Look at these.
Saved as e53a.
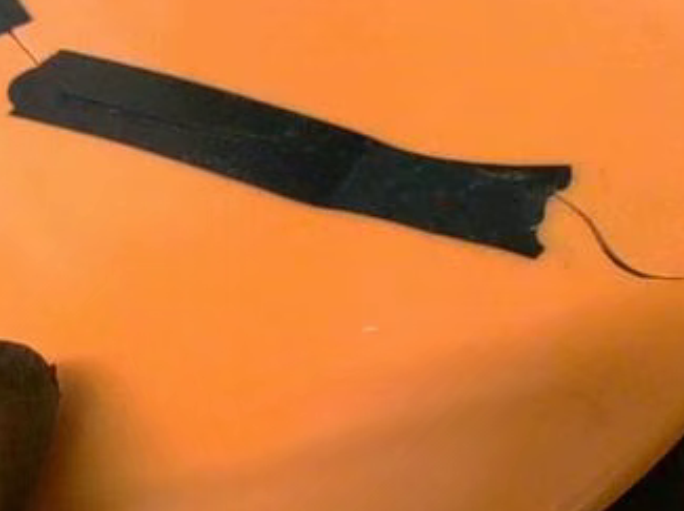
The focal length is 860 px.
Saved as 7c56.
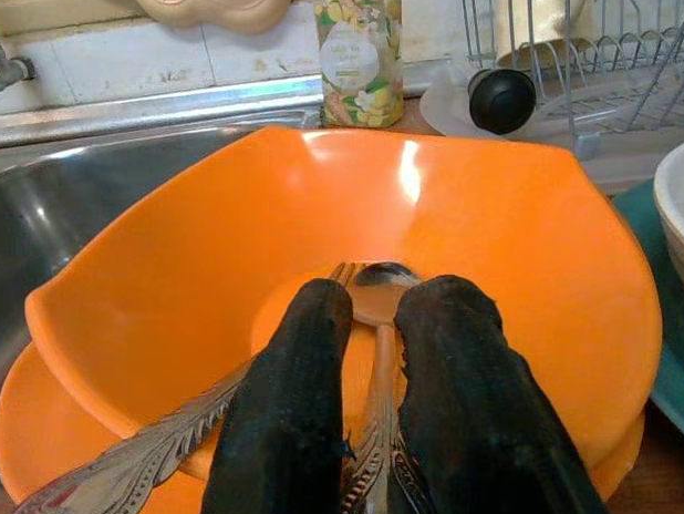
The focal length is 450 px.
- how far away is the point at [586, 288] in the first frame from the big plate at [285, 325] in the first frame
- Between the big plate at [285, 325] in the first frame and the point at [586, 288] in the first frame, the distance is 3.5 cm.
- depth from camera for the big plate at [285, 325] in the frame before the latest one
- Along the camera's viewing axis, the big plate at [285, 325] in the frame before the latest one is 10.3 cm out.
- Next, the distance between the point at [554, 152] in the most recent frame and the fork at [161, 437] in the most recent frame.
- Going straight from the point at [554, 152] in the most recent frame to the fork at [161, 437] in the most recent frame covers 18.4 cm.
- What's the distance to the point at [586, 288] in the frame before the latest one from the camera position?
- The z-distance from the camera to the point at [586, 288] in the frame before the latest one is 9.5 cm.
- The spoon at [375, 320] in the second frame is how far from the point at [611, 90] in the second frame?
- The segment joining the point at [611, 90] in the second frame and the spoon at [375, 320] in the second frame has a length of 35.2 cm.
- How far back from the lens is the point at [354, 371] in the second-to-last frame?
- Measured from the camera, the point at [354, 371] in the second-to-last frame is 9.7 cm away.
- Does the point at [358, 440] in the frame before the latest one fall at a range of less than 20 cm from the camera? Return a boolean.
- True
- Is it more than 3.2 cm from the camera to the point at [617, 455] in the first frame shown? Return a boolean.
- True
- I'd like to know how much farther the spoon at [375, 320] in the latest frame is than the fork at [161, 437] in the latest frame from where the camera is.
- Along the optical axis, the spoon at [375, 320] in the latest frame is offset behind the fork at [161, 437] in the latest frame by 8.5 cm.
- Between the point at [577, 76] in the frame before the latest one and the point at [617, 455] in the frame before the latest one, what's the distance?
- Going straight from the point at [577, 76] in the frame before the latest one to the point at [617, 455] in the frame before the latest one covers 5.4 cm.
